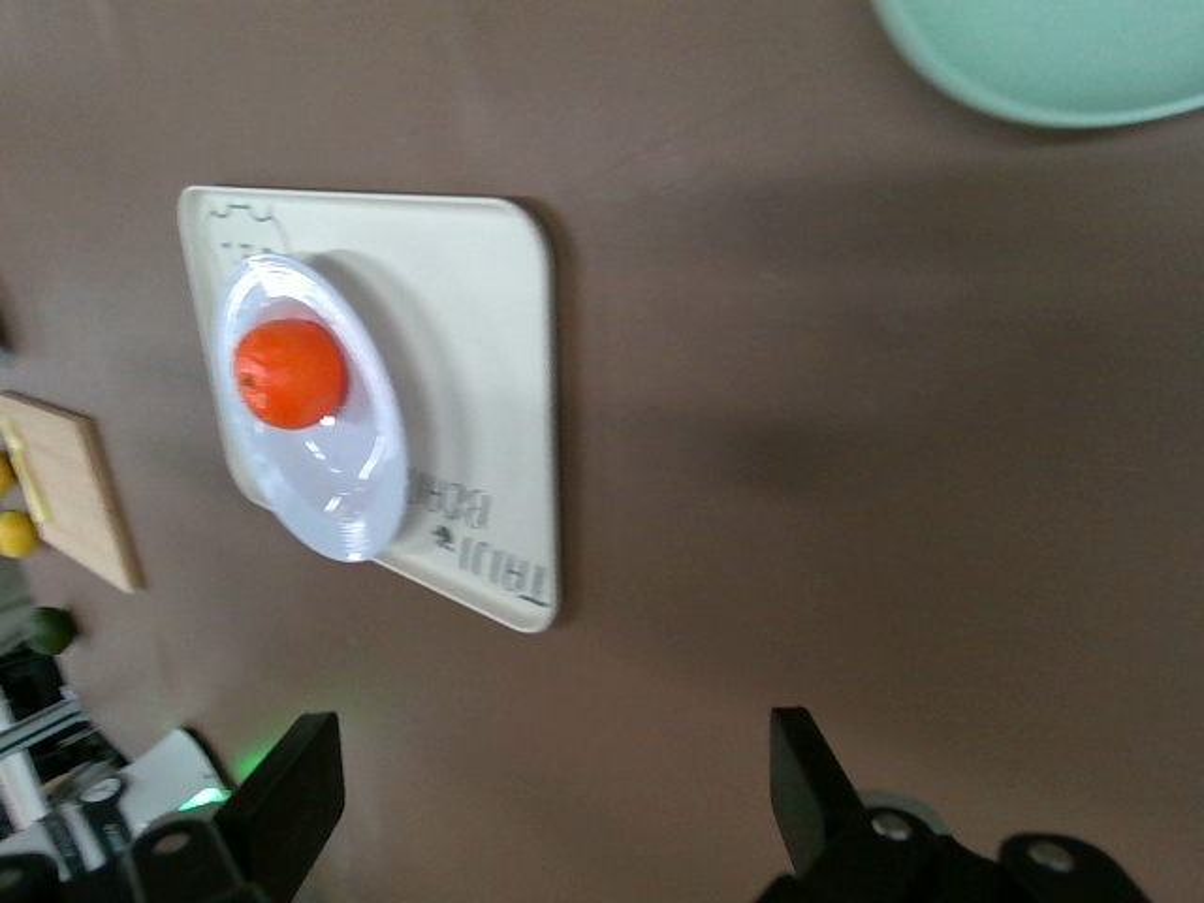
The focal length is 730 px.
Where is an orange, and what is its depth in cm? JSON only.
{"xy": [290, 367], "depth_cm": 47.6}
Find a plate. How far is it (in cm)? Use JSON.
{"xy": [332, 478], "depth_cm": 57.5}
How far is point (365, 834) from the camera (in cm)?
76.2
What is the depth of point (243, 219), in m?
0.537
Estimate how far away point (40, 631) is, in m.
1.243
